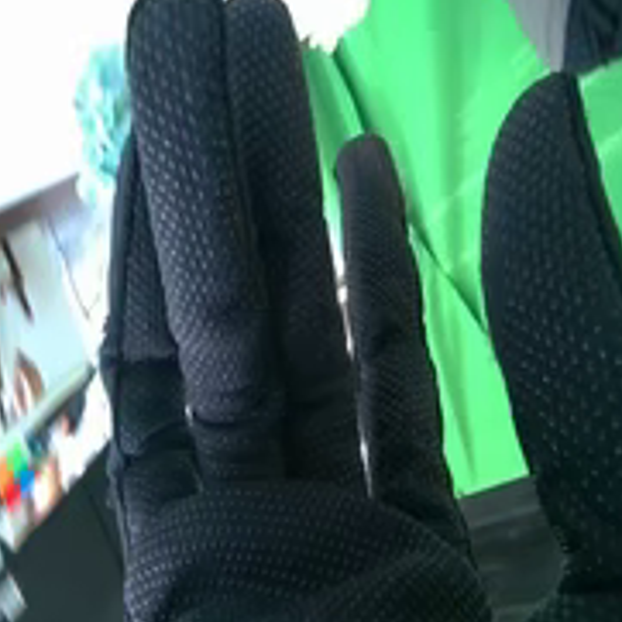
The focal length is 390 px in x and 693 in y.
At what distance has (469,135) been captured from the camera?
1248 mm

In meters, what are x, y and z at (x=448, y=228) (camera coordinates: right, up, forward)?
(0.468, 0.159, 1.351)

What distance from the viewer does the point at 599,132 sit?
1100 millimetres

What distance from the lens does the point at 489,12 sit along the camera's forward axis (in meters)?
1.161

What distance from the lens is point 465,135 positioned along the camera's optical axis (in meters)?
1.251

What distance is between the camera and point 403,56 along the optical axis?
4.152 ft

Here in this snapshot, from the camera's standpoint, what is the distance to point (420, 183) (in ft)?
4.398

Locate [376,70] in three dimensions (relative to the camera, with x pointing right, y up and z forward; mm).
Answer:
(217, 454, 1307)

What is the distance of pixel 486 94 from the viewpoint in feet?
3.955

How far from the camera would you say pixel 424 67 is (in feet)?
4.099

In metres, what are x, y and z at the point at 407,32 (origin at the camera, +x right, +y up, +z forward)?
(0.306, 0.502, 1.251)

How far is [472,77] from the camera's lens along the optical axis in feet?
3.962
